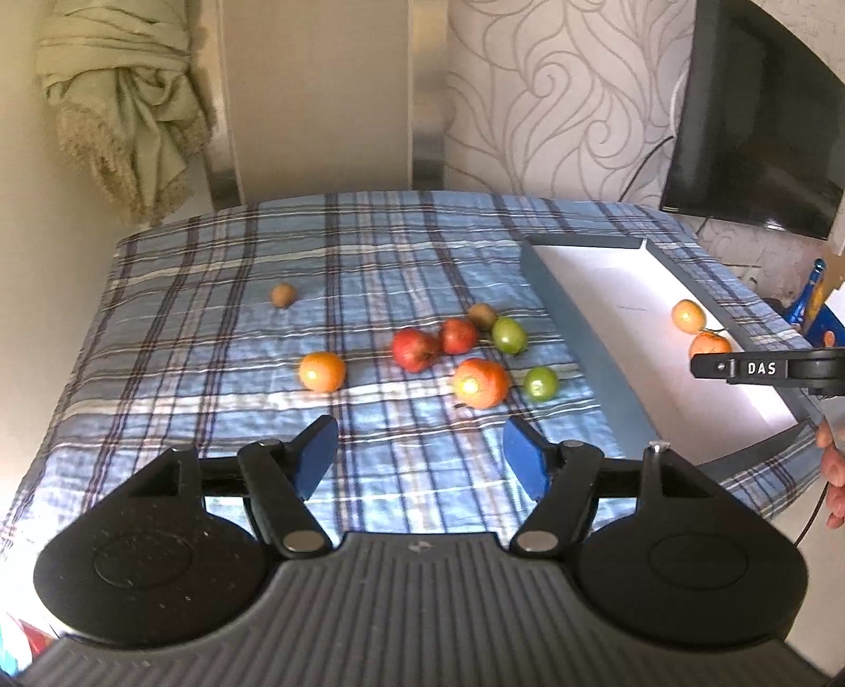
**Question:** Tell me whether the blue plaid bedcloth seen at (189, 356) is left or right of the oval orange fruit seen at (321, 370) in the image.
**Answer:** Left

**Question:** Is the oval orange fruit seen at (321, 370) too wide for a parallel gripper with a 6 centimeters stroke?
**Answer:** No

